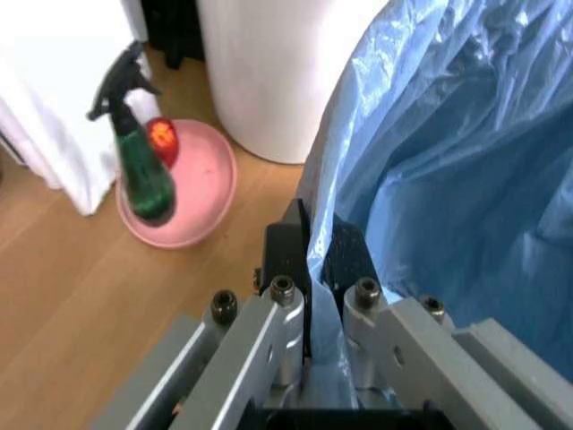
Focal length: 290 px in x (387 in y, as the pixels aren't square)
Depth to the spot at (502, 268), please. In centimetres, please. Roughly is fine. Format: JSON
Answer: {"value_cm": 22}
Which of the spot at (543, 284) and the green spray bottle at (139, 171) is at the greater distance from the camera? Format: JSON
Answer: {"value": "green spray bottle at (139, 171)"}
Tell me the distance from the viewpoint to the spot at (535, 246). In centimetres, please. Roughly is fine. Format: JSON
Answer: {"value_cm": 20}
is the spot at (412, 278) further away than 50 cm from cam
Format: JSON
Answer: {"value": false}
